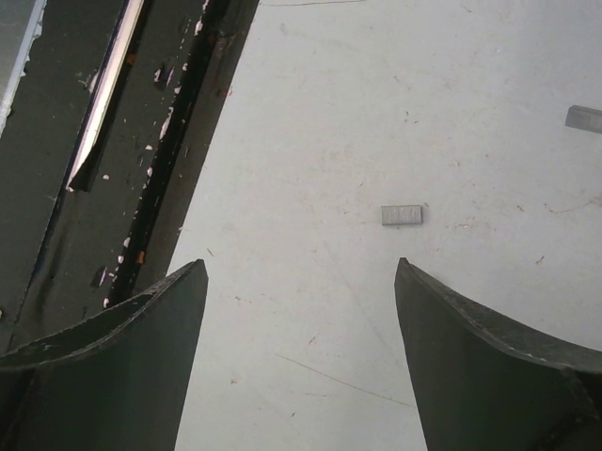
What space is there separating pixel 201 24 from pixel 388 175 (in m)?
0.175

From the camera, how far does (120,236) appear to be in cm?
29.5

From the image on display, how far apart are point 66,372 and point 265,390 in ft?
0.798

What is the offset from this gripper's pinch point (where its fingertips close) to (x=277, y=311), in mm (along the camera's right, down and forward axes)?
(-16, 44, 137)

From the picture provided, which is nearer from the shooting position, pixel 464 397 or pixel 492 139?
pixel 464 397

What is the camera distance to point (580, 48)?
273 millimetres

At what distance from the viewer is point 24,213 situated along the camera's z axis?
298mm

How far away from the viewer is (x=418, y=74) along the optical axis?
282 millimetres

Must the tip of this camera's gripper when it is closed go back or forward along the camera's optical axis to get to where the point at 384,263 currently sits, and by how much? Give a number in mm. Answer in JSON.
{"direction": "forward", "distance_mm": 131}

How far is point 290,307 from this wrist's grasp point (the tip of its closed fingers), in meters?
0.142

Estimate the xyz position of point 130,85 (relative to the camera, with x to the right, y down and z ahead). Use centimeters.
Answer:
(-12.6, -10.3, 29.8)

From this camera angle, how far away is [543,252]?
272 millimetres

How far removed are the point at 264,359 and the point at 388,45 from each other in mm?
238

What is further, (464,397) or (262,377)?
(262,377)

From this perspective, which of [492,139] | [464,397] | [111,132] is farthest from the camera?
[111,132]

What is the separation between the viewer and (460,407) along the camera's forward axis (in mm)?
89

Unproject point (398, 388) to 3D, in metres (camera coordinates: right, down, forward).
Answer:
(0.067, 0.112, 0.278)

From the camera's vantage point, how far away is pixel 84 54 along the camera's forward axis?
0.977 feet

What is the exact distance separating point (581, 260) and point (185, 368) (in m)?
0.269

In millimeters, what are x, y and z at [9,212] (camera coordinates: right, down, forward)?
(-216, -9, 299)

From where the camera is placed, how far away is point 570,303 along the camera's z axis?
0.270 m

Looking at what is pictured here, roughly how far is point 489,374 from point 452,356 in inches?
0.72

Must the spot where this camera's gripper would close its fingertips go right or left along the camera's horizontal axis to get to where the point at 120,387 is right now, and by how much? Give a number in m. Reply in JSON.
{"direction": "left", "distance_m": 0.035}

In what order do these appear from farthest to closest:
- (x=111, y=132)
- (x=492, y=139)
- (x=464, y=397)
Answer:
(x=111, y=132) > (x=492, y=139) > (x=464, y=397)

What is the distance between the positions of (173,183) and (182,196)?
13 millimetres

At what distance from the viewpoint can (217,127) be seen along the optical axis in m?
0.294
